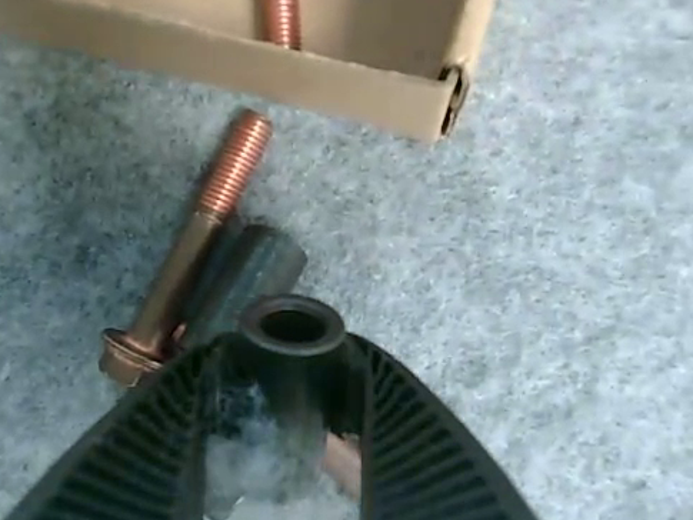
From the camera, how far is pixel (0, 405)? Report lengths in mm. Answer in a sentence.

The camera sees pixel (0, 405) at a depth of 170 millimeters.

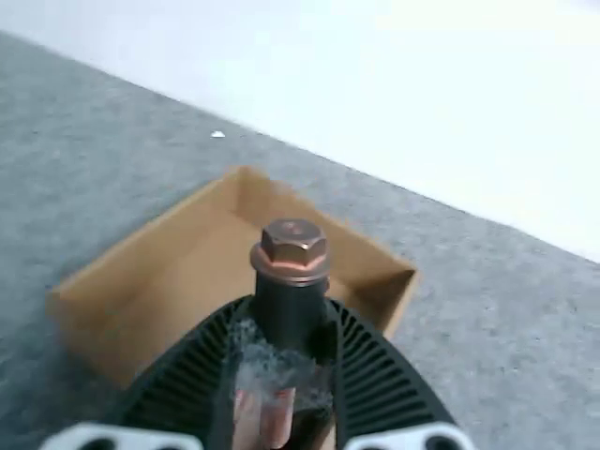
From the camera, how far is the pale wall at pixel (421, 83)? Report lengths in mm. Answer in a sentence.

The camera sees the pale wall at pixel (421, 83) at a depth of 373 millimeters.

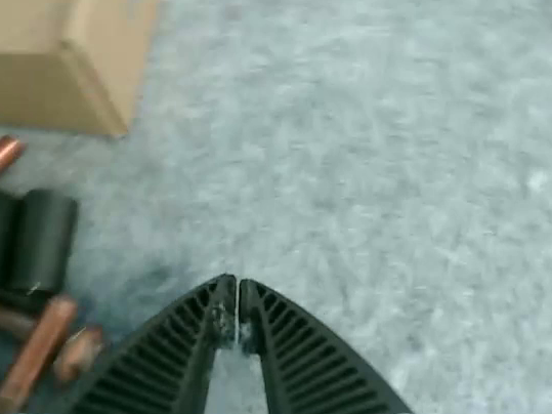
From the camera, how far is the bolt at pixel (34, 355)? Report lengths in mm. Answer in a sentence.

The camera sees the bolt at pixel (34, 355) at a depth of 133 millimeters.

